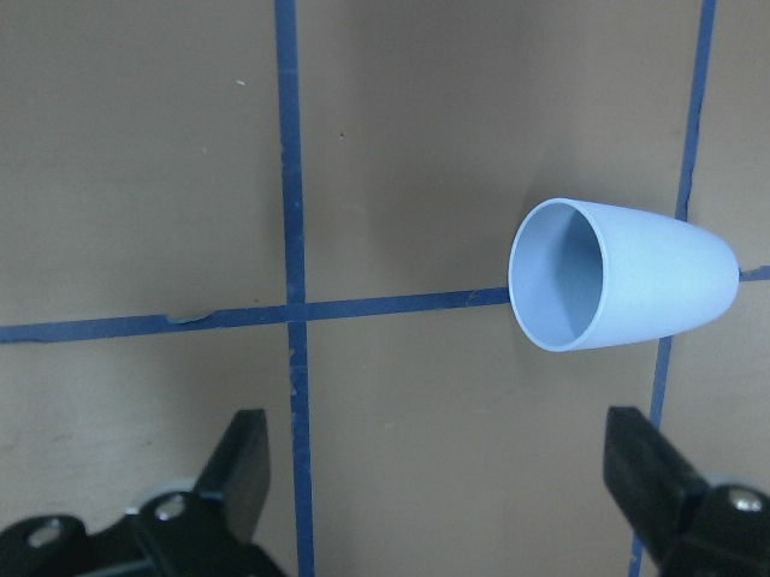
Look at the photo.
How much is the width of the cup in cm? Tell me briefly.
Edge to edge, the cup spans 6.7cm.

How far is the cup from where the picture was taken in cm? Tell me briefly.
The range from the camera to the cup is 25.4cm.

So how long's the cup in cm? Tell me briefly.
The estimated length of the cup is 12.1cm.

